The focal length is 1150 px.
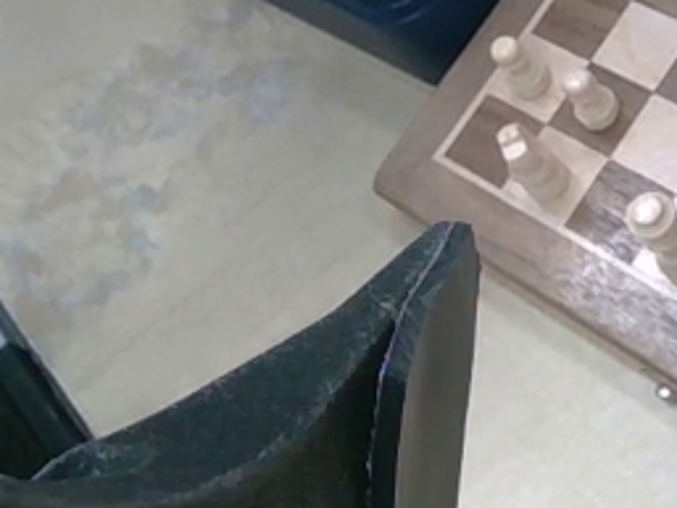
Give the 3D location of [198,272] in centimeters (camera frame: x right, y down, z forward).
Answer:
(-5.6, 0.7, 51.8)

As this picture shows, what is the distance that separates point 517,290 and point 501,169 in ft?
0.149

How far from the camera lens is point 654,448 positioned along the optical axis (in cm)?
38.6

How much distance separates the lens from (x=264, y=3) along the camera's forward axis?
1.833 feet

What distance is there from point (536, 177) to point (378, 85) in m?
0.131

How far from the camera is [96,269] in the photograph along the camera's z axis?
1.802 ft

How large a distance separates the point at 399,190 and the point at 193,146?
0.441ft

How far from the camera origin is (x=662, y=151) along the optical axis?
1.294ft

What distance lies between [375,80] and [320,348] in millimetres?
413

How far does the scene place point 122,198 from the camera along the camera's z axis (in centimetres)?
55.7

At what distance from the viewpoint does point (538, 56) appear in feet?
1.433

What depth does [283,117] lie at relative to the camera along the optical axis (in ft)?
1.726

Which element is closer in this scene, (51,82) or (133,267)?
(133,267)

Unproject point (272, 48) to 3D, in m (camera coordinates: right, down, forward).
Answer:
(-0.029, -0.095, 0.546)

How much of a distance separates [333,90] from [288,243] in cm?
7.2

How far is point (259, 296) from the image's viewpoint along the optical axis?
0.496 m

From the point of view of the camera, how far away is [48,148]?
1.949 ft

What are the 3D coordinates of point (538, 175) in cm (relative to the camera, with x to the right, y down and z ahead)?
(6.9, -2.7, 39.3)

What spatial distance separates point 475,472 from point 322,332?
32.0 centimetres
